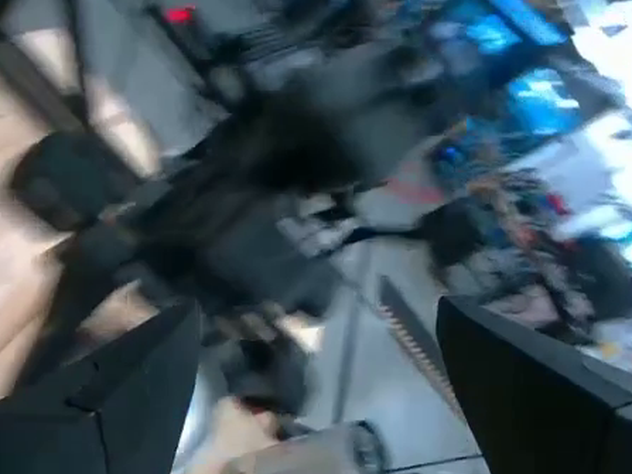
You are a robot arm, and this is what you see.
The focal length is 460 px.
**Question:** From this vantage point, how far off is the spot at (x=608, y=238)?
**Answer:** 424.6 cm

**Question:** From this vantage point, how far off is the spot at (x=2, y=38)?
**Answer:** 63.0 cm

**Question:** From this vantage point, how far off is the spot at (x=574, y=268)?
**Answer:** 433.4 cm

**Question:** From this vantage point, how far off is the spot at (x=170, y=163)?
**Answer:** 80.6 cm

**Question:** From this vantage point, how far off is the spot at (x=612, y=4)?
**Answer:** 413.6 cm

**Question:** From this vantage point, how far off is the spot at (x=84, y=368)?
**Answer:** 6.6 cm

